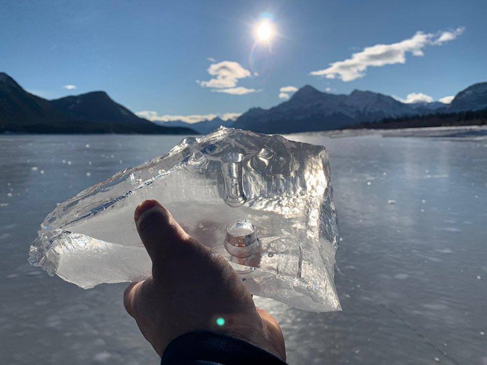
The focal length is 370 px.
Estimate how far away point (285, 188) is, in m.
0.411
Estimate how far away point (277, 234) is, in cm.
37.5
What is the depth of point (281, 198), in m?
0.406
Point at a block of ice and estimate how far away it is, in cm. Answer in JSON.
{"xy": [214, 210], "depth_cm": 36.6}
